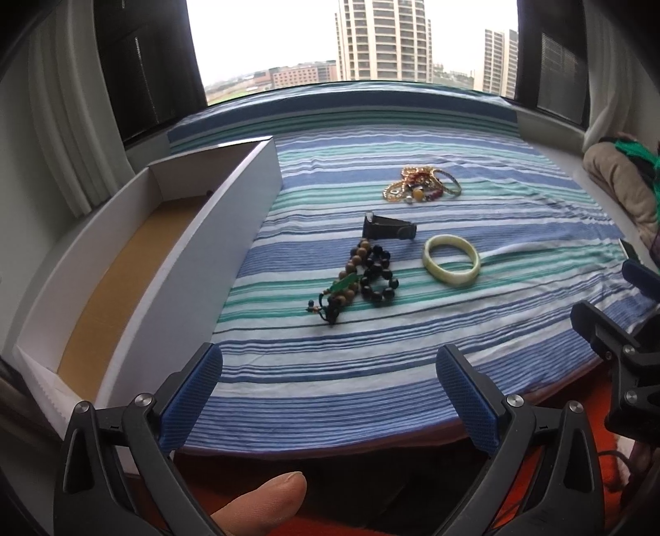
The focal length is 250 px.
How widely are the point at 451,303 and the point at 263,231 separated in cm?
26.8

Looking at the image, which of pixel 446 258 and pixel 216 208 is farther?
pixel 446 258

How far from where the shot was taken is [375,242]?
0.32 m

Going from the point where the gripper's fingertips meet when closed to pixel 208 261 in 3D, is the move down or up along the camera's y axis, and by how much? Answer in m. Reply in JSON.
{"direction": "up", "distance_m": 0.047}

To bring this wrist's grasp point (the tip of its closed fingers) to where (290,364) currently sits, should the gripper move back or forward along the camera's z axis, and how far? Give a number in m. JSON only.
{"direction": "forward", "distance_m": 0.094}

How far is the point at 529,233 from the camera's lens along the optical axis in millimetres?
311

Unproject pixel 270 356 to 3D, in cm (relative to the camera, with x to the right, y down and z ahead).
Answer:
(-5.4, 7.9, 23.1)

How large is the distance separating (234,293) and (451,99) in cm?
82.2

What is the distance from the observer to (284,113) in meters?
0.62

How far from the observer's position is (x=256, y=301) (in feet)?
0.90

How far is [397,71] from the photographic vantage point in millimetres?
663

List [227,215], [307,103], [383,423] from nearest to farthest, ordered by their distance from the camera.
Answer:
[383,423]
[227,215]
[307,103]

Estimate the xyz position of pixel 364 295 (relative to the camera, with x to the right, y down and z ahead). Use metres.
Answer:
(0.039, 0.023, 0.268)

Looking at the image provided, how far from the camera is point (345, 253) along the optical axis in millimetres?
314

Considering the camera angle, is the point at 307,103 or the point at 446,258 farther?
the point at 307,103

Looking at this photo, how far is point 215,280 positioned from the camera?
256 mm

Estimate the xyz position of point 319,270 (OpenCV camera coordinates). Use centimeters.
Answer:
(-1.0, -0.4, 30.0)

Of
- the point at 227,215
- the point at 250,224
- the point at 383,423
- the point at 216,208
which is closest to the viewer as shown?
the point at 383,423

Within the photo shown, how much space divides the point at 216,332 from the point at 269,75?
2.768ft

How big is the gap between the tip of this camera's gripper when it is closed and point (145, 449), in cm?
10.1

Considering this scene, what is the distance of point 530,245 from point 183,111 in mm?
1045

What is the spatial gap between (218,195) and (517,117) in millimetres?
1012

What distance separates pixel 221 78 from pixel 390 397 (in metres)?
0.99

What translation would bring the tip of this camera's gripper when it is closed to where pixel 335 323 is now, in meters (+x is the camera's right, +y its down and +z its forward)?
(0.008, 0.015, 0.120)

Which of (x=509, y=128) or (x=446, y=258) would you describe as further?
(x=509, y=128)

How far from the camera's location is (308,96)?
1.968 feet

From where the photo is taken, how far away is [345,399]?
19.8 centimetres
